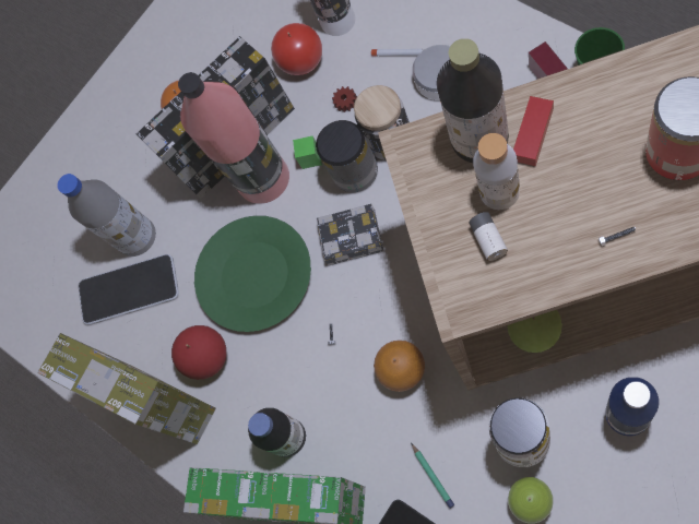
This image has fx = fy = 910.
Which is closer: the jar seen at x=520, y=432, the bottle seen at x=108, y=215?
Answer: The jar.
what is distance of the phone seen at x=128, y=289 to the camera
Answer: 1.45 metres.
Give the depth of the box seen at x=274, y=497 relative to the camera.
Answer: 1.15 metres.
